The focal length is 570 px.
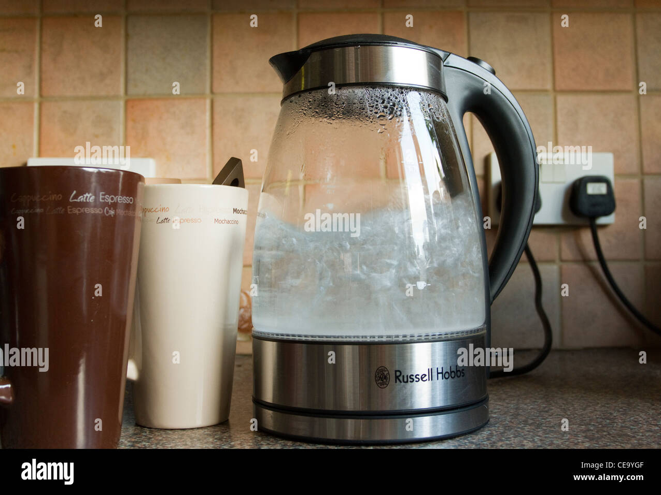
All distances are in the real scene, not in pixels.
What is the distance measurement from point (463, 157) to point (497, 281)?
0.36ft

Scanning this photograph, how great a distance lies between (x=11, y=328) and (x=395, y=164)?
0.28 meters

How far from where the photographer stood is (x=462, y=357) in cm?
41

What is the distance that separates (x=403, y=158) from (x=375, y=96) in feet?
0.17

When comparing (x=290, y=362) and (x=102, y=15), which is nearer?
(x=290, y=362)

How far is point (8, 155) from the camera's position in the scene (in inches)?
32.4

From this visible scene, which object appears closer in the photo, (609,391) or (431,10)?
(609,391)

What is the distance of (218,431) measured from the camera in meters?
0.44

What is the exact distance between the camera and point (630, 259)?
0.81 m

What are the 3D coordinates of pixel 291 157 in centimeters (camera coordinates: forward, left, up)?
(46, 3, 7)

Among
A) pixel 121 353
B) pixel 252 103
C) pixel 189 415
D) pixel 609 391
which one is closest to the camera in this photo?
pixel 121 353

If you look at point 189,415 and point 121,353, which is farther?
point 189,415

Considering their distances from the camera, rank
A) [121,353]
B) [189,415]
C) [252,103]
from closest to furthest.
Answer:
[121,353], [189,415], [252,103]

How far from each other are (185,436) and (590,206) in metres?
0.63

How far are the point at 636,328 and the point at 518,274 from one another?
185 mm

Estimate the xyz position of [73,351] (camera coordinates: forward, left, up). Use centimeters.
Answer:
(35, 16, -6)

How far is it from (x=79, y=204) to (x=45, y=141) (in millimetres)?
553

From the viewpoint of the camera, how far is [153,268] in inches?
17.1

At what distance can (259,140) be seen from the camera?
2.67 feet

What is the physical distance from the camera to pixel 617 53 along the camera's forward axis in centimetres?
83

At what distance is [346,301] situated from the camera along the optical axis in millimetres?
399

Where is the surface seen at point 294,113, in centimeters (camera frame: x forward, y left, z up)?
(46, 3, 11)

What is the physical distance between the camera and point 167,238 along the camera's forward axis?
0.43m
